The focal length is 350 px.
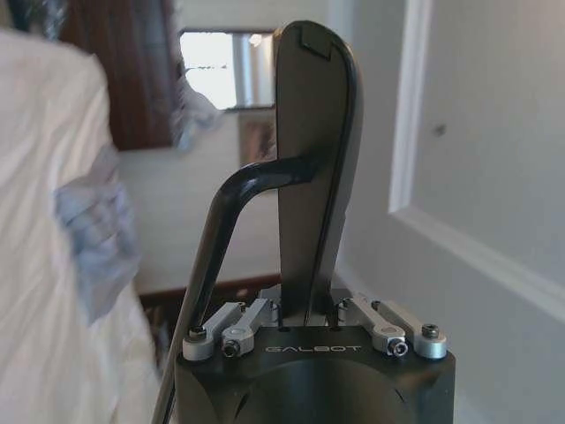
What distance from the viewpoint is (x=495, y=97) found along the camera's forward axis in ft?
6.223

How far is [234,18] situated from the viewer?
2.976 meters

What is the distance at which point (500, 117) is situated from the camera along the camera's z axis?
1880mm

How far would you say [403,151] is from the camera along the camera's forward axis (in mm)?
2694

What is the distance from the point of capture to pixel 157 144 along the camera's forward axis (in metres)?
2.755

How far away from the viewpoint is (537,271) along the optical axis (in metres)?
1.798

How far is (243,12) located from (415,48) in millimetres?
1504

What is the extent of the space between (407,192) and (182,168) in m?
2.028

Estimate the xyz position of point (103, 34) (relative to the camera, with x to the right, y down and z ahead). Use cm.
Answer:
(-125.1, -126.4, 239.1)

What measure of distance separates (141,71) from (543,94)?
248.7 centimetres

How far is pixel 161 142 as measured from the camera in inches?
108.63

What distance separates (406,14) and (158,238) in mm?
2854

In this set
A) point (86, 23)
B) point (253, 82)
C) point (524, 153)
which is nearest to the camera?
point (524, 153)

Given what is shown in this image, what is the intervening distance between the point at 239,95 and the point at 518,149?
7.570 ft

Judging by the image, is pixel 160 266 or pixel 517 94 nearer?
pixel 517 94

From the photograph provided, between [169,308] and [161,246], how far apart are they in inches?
26.19

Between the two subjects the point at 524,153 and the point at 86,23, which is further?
the point at 86,23

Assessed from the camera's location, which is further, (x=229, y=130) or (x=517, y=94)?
(x=229, y=130)

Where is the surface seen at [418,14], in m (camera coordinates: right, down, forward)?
(0.906, -1.362, 2.331)

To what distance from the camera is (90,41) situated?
238.1 centimetres

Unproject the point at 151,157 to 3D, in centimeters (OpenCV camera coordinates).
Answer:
(-121.2, -53.7, 316.8)

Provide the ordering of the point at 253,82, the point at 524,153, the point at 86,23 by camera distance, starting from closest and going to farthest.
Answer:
the point at 524,153
the point at 86,23
the point at 253,82

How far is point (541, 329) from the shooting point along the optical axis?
170.2 cm
